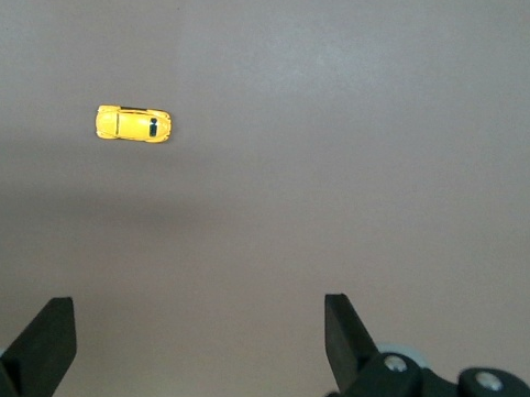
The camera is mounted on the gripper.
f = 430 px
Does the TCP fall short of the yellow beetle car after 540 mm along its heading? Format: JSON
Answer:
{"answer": false}
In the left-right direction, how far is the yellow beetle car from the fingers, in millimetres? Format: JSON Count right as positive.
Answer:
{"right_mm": -98}
